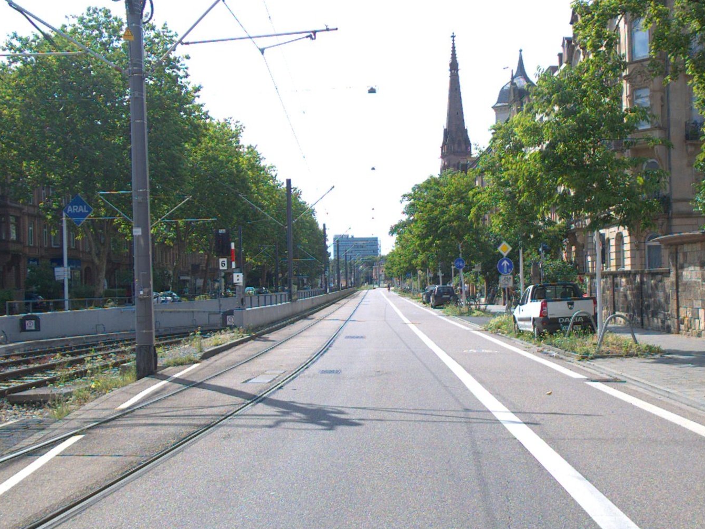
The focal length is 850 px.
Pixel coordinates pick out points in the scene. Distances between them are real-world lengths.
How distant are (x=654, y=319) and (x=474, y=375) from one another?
12.9 meters

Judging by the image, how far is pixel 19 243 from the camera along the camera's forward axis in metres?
75.3

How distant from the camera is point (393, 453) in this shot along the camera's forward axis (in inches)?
304

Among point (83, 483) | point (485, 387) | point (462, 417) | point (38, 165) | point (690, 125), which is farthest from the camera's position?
point (38, 165)

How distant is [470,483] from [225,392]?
6576 millimetres

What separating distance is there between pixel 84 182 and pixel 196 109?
10469 mm

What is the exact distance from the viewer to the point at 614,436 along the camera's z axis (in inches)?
341

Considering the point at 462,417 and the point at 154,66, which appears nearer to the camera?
the point at 462,417

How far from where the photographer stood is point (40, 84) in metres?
55.6

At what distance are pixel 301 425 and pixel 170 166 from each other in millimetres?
55317

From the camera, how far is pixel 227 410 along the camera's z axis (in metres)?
10.6

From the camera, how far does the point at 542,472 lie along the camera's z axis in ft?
22.8

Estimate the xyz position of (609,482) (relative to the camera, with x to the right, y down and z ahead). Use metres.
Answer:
(2.04, 1.65, 6.66)

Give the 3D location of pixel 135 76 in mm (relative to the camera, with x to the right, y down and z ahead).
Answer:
(-4014, -3300, 15896)

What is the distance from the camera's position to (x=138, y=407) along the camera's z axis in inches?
439

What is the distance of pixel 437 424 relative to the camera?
934 cm

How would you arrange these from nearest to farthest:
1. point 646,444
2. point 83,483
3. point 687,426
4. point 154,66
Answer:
point 83,483, point 646,444, point 687,426, point 154,66

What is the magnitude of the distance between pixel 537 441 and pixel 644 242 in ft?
132

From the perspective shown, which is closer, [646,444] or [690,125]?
[646,444]

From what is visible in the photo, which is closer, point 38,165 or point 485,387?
point 485,387

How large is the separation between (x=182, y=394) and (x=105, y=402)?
3.91ft

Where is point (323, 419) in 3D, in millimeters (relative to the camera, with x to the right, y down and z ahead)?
(-342, 1713, 9836)

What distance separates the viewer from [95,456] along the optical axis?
25.4 feet
